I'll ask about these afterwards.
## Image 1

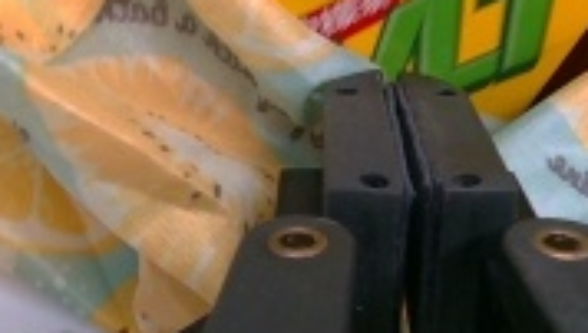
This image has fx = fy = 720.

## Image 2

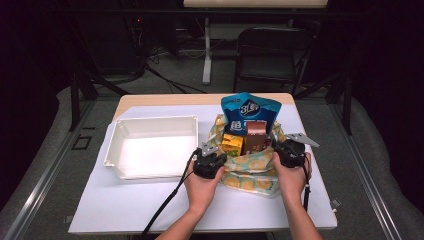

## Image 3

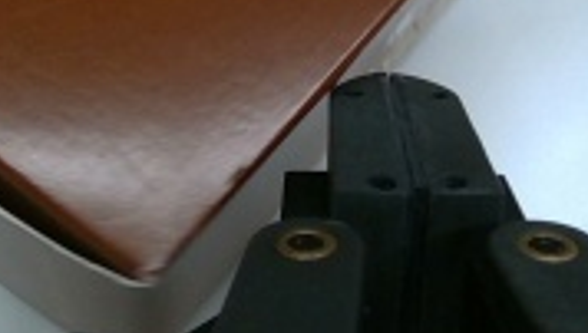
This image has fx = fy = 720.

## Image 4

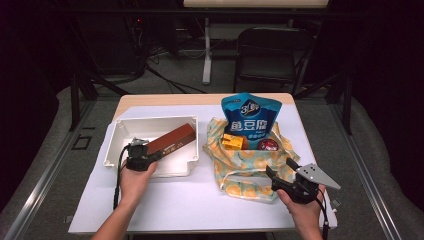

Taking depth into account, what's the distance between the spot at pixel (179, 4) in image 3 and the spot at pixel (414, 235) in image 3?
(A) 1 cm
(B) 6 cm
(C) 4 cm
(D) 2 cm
(C)
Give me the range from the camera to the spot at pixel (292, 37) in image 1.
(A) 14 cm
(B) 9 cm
(B)
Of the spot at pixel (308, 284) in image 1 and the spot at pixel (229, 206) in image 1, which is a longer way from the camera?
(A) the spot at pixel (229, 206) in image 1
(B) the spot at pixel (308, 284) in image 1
(A)
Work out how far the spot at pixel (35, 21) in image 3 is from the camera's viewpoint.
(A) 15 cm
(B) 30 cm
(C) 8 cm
(C)
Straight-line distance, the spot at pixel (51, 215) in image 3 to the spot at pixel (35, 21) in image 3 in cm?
2 cm.
